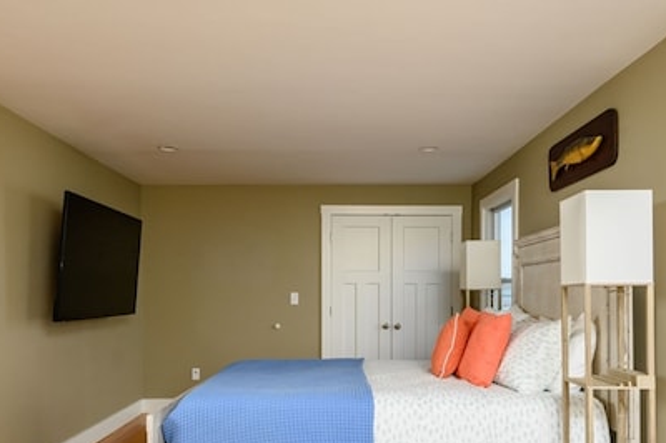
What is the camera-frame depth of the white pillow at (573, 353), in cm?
275.4
